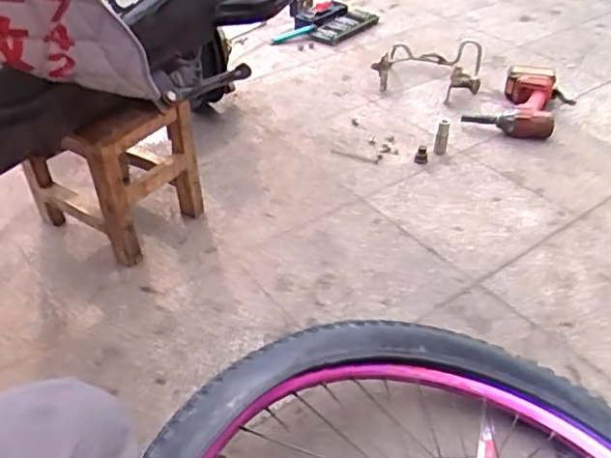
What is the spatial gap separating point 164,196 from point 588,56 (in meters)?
1.336

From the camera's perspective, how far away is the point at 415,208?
1163 millimetres

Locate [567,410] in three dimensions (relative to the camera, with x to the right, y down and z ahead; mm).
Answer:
(336, 233, 745)

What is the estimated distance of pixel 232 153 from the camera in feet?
4.377

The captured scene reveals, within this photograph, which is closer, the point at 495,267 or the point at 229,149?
the point at 495,267

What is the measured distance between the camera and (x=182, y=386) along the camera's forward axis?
2.763 ft

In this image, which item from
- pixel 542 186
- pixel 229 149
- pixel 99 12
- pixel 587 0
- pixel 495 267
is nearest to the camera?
pixel 99 12

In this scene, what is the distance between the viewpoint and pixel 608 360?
86.3 cm

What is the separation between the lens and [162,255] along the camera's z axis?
3.457ft

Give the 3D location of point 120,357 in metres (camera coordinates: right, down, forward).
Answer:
(-0.279, 0.193, 0.872)

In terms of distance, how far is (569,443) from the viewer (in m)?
0.722

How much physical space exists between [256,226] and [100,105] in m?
0.369

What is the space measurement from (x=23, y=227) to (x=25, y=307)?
20.9cm

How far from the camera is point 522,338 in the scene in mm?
894

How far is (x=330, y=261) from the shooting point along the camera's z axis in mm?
1039

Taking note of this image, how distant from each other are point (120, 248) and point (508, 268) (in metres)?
0.684

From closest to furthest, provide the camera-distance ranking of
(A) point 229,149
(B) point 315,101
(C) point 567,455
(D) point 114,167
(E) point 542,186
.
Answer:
(C) point 567,455, (D) point 114,167, (E) point 542,186, (A) point 229,149, (B) point 315,101

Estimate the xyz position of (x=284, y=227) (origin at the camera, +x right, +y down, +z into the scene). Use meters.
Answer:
(-0.040, -0.003, 1.111)

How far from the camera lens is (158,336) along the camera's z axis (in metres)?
0.914

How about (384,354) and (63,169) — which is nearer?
(384,354)

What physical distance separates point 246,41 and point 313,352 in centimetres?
137.9

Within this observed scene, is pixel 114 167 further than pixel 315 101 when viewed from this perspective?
No

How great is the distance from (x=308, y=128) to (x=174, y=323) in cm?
66.5
